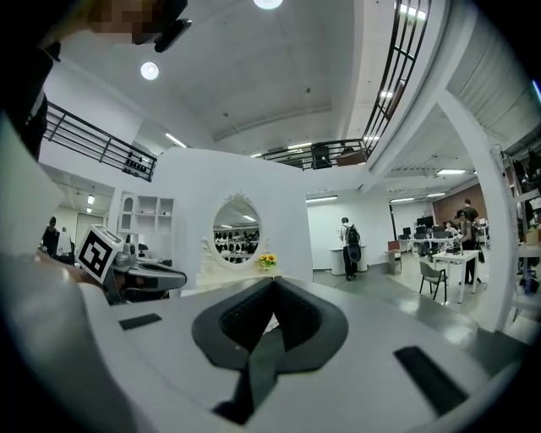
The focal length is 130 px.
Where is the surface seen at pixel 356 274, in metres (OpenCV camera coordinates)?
(2.272, 1.631, 2.985)

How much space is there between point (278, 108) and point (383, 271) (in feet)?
21.750

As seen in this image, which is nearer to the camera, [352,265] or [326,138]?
[352,265]

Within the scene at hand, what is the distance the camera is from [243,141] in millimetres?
5784

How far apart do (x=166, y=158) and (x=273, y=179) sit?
3117mm

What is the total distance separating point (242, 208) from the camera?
1.188 metres

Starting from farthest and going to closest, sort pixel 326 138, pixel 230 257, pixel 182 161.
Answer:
pixel 326 138, pixel 182 161, pixel 230 257

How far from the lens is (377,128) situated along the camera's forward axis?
2323 mm

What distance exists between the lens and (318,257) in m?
3.843

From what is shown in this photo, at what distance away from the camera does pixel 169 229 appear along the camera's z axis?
73.20 inches

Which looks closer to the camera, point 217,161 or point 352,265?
point 217,161

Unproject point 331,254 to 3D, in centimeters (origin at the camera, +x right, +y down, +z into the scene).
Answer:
(166.1, 113.8, 339.9)

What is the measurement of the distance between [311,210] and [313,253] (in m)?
1.414

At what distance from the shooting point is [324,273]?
350.0cm

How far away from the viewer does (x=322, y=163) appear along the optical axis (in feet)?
10.626

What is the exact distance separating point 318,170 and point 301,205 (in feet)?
6.308

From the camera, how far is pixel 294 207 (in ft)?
4.937
